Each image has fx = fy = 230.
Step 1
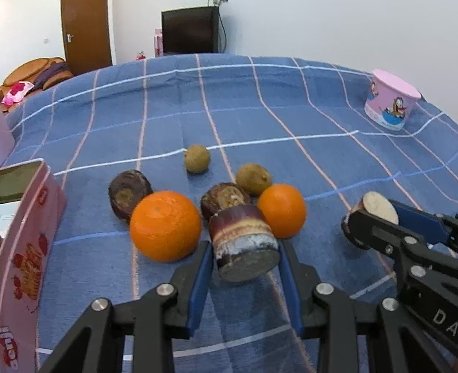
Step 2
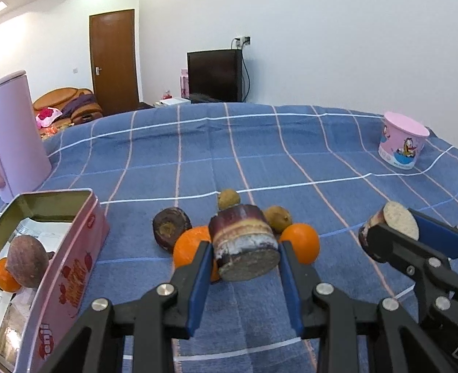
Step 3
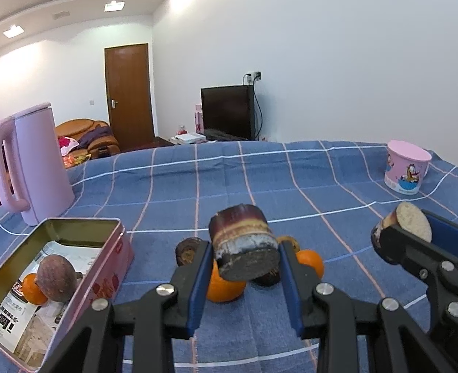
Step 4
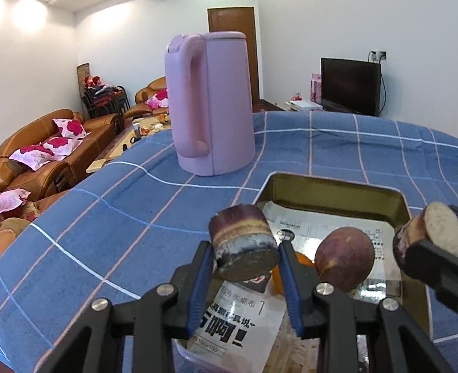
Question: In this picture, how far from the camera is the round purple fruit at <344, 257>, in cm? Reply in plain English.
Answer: Relative to the camera, the round purple fruit at <344, 257> sits at a depth of 13.3cm.

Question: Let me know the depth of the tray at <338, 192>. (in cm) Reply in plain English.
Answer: Judging by eye, the tray at <338, 192> is 21.9cm from the camera.

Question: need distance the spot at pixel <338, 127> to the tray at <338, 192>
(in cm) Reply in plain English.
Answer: Straight-line distance, the spot at pixel <338, 127> to the tray at <338, 192>: 20.3cm.

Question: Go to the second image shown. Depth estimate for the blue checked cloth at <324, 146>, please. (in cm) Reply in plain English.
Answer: In camera coordinates, the blue checked cloth at <324, 146> has a depth of 38.7cm.

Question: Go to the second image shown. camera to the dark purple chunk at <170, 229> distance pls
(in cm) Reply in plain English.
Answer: The camera is separated from the dark purple chunk at <170, 229> by 19.2cm.

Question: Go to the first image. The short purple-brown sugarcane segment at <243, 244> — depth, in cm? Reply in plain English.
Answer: The picture puts the short purple-brown sugarcane segment at <243, 244> at a depth of 10.1cm.

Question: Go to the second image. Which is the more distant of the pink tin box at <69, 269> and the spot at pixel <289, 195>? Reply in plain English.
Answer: When the pink tin box at <69, 269> and the spot at pixel <289, 195> are compared by camera distance, the farther is the spot at pixel <289, 195>.

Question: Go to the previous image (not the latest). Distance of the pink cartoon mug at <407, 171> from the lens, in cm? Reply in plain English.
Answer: The camera sees the pink cartoon mug at <407, 171> at a depth of 32.1cm.

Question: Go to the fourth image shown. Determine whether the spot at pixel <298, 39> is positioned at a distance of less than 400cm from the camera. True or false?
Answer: true

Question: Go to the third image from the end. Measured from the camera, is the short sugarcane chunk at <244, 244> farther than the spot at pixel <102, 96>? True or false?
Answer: false

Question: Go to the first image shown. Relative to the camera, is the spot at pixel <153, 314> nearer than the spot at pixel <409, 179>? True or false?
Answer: true

